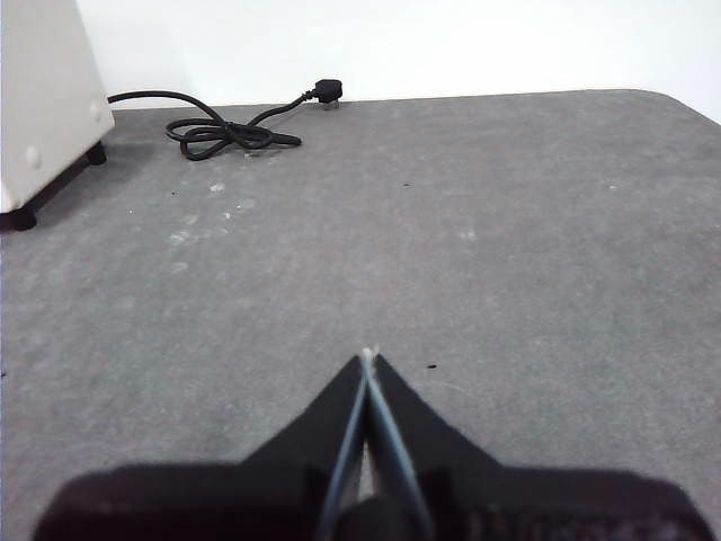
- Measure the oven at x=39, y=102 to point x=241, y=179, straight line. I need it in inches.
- 7.1 inches
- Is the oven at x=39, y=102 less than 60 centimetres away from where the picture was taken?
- yes
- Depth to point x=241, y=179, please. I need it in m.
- 0.511 metres
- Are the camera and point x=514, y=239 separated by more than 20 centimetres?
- yes
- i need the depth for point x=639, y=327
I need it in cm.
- 31.0 centimetres
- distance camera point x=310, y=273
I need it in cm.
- 36.9 centimetres
